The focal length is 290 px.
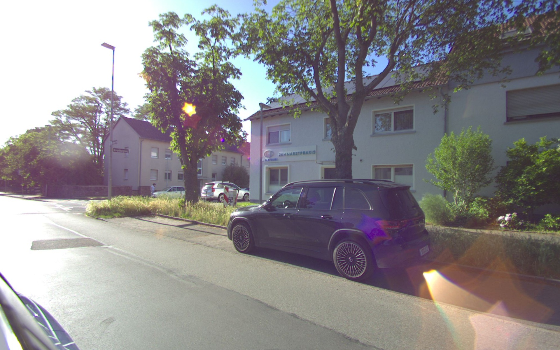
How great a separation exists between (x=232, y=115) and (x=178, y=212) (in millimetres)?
5150

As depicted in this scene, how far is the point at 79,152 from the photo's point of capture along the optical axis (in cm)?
3736

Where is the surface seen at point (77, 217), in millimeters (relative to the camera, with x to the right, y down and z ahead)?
(-9182, 1951, 13463)

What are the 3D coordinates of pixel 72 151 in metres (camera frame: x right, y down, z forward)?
(-26.41, -2.79, 37.77)

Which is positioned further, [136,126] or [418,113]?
[136,126]

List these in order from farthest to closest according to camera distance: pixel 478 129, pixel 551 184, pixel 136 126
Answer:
pixel 136 126
pixel 478 129
pixel 551 184

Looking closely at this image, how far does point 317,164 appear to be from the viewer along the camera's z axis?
58.7 ft

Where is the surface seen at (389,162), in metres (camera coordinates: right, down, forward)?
(5.96, -0.57, 15.27)

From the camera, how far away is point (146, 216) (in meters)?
13.5

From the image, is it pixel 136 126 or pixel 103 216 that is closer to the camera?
pixel 103 216

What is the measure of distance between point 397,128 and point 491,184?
4.95 metres

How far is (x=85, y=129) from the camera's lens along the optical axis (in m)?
49.1

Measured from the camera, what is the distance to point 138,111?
58178mm

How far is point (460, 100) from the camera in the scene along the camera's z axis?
44.0ft

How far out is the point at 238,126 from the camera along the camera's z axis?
45.2ft

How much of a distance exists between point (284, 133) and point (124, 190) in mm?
22908

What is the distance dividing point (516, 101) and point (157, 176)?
3615cm

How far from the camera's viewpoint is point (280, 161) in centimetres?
1959

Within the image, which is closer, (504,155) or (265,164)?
(504,155)

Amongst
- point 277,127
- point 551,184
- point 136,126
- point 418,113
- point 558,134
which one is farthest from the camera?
point 136,126

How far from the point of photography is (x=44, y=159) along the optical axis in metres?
33.8

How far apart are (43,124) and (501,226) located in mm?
50878

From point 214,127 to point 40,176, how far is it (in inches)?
1234
